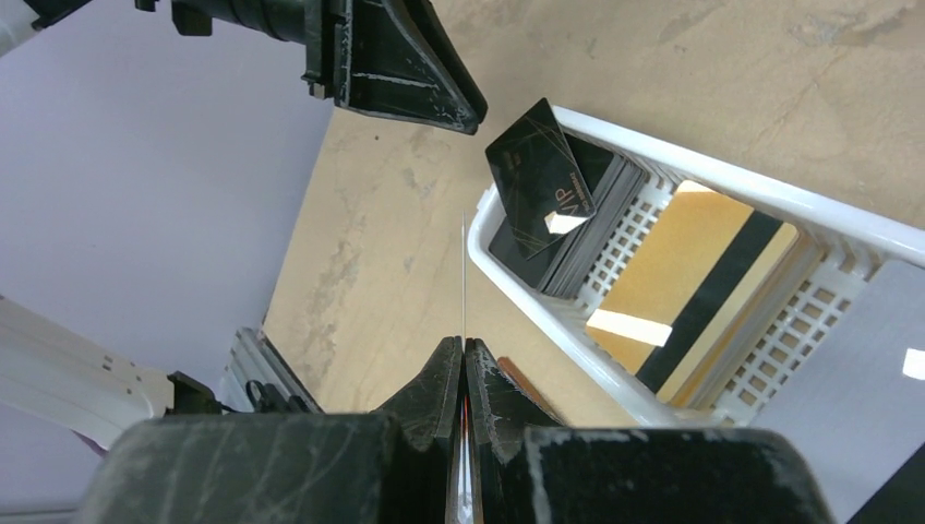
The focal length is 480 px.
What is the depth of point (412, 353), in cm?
40.0
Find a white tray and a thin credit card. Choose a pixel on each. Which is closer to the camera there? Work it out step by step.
White tray: pixel (862, 239), depth ≈ 15.5 cm
Thin credit card: pixel (548, 201), depth ≈ 27.2 cm
Compare the depths: 15.5 < 27.2
Closer to the camera: white tray
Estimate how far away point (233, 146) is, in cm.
70.4
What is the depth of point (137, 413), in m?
0.410
